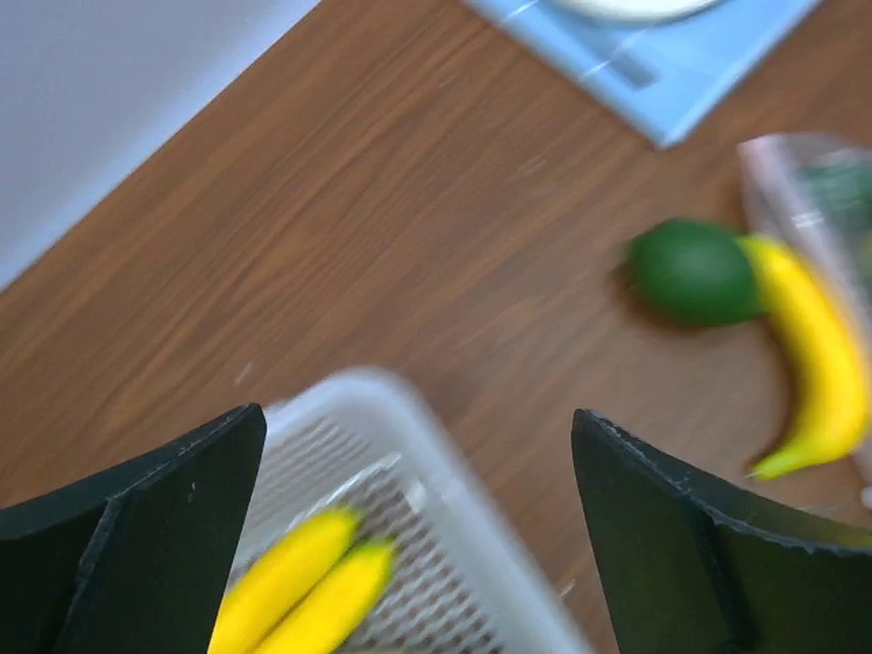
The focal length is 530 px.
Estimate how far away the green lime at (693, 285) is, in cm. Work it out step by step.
Physical size ~ 7.0 cm
Edge pixels: (679, 218), (702, 325)
Size in the image = sqrt((702 - 679)**2 + (325 - 218)**2) = 109 px
Depth = focal length * physical size / size in the image = 530 * 7.0 / 109 = 34.0 cm
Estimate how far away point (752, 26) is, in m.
0.40
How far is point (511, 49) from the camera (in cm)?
42.6
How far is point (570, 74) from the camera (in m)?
0.41
